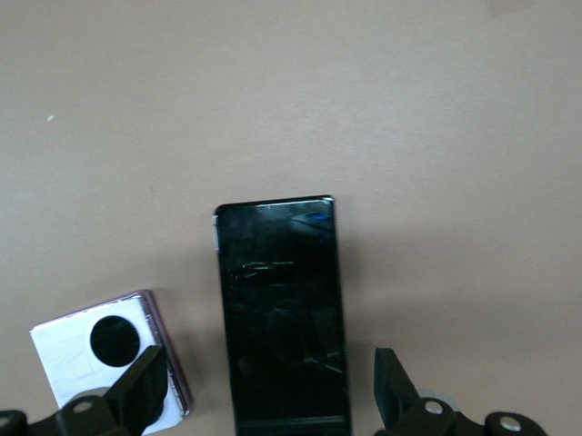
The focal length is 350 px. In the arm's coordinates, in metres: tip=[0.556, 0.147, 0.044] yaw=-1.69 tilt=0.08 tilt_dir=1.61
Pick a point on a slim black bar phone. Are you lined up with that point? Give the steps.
Slim black bar phone: pixel (283, 317)
Where the gripper would land: (282, 320)
Gap right in the picture ≈ 0.001 m
Gap up in the picture ≈ 0.002 m
Picture right, in the arm's axes = (cos(yaw), sin(yaw)) = (cos(-1.69), sin(-1.69)) = (-0.119, -0.993)
Picture up, in the arm's axes = (-sin(yaw), cos(yaw)) = (0.993, -0.119)
Move = gap right × picture right + gap up × picture up = 0.001 × (-0.119, -0.993) + 0.002 × (0.993, -0.119) = (0.002, -0.001) m
New position = tip + move = (0.556, 0.147) + (0.002, -0.001) = (0.558, 0.146) m
Distance to move = √(0.002² + (-0.001)²) = 0.002 m
Lined up (within 0.02 m)? 0.002 < 0.02, so yes
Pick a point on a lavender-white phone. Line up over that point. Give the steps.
Lavender-white phone: pixel (105, 350)
Where the gripper would land: (282, 320)
Gap right in the picture ≈ -0.108 m
Gap up in the picture ≈ -0.018 m
Picture right, in the arm's axes = (cos(yaw), sin(yaw)) = (cos(-1.69), sin(-1.69)) = (-0.119, -0.993)
Picture up, in the arm's axes = (-sin(yaw), cos(yaw)) = (0.993, -0.119)
Move = gap right × picture right + gap up × picture up = -0.108 × (-0.119, -0.993) + (-0.018) × (0.993, -0.119) = (-0.005, 0.109) m
New position = tip + move = (0.556, 0.147) + (-0.005, 0.109) = (0.551, 0.256) m
Distance to move = √((-0.005)² + 0.109²) = 0.109 m
Lined up before moving (within 0.02 m)? 0.109 ≥ 0.02, so no
